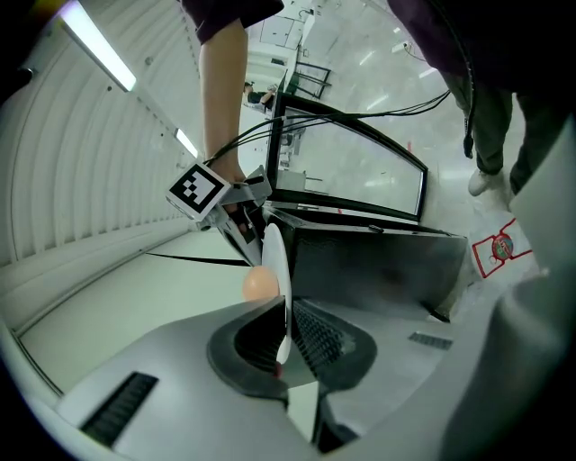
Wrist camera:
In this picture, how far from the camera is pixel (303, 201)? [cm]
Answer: 48.4 cm from the camera.
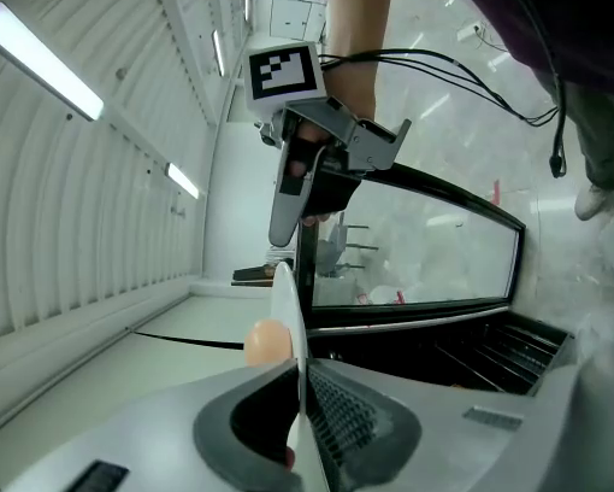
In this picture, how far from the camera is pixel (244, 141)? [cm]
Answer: 451.5 cm from the camera.
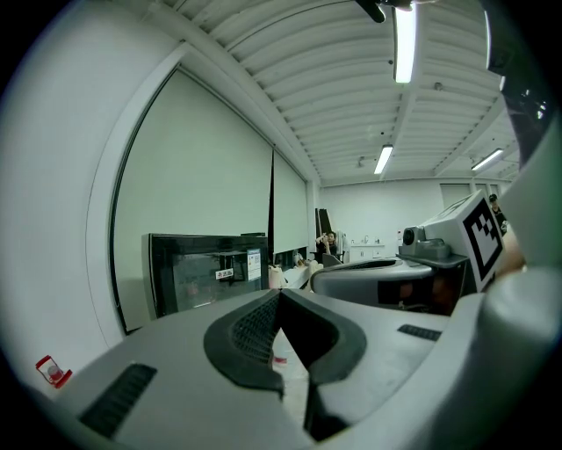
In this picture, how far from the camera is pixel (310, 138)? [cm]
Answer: 240.7 cm from the camera.
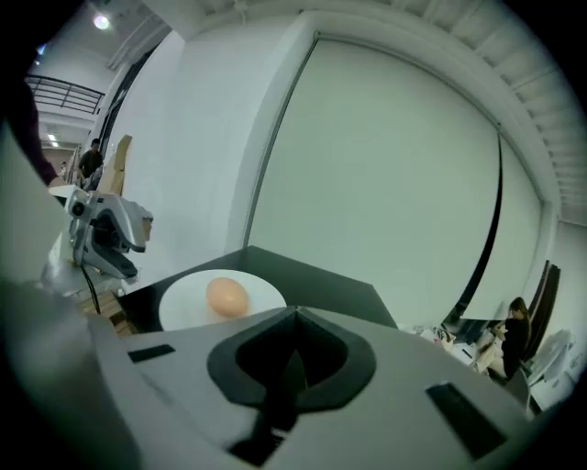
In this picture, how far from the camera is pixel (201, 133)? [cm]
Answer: 52.0 cm from the camera.
